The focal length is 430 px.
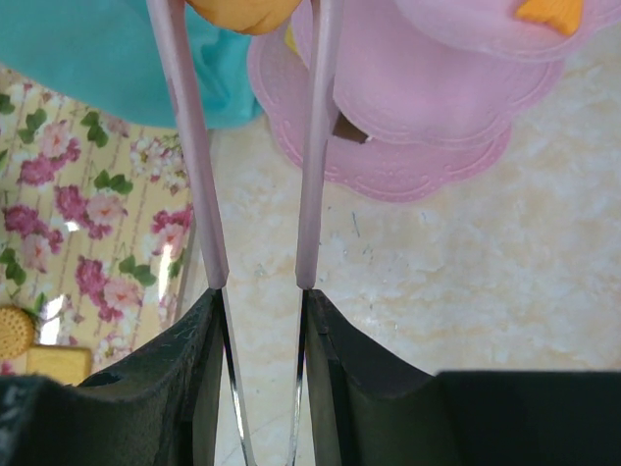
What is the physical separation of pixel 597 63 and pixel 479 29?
0.31m

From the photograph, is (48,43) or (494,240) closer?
(48,43)

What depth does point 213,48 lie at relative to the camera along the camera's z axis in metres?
0.37

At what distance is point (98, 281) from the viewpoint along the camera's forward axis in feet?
1.25

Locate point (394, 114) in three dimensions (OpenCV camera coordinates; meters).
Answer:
(0.058, -0.083, 0.300)

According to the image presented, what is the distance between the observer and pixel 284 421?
1.287 ft

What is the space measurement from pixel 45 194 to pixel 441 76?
0.36 metres

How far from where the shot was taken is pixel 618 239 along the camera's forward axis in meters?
0.43

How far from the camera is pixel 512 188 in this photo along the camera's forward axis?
423 millimetres

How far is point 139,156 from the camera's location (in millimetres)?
389

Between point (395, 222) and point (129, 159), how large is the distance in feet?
0.85

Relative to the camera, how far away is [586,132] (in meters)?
0.43

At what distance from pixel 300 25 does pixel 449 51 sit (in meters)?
0.11

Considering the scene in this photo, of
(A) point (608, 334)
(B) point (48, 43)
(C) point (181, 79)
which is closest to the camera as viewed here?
(C) point (181, 79)

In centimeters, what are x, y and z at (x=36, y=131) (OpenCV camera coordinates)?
(-26.0, -9.6, 38.3)

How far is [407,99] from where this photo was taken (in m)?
0.30

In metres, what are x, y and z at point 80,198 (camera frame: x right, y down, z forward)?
(-0.216, -0.032, 0.382)

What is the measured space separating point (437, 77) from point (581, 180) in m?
0.22

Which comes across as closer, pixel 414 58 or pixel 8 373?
pixel 414 58

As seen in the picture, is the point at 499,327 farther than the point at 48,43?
Yes

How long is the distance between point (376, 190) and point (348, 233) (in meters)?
0.05

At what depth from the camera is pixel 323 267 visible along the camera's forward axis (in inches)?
15.90

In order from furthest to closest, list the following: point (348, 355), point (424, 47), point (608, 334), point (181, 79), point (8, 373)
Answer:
point (608, 334), point (8, 373), point (424, 47), point (181, 79), point (348, 355)
